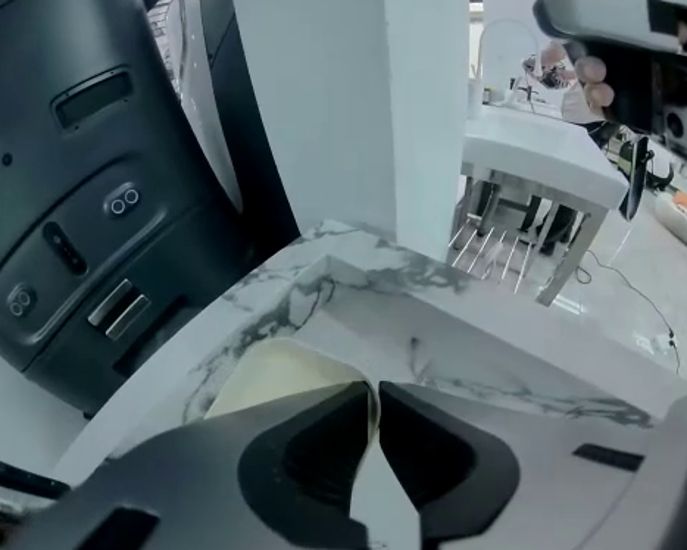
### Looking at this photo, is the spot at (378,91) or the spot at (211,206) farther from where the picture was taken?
spot at (211,206)

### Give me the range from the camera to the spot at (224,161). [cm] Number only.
56.7

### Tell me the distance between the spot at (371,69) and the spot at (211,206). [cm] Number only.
38.9

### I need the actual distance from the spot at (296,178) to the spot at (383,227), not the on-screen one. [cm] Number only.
16.4

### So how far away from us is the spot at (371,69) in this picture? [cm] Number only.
14.4

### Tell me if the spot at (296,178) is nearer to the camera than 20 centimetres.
nope

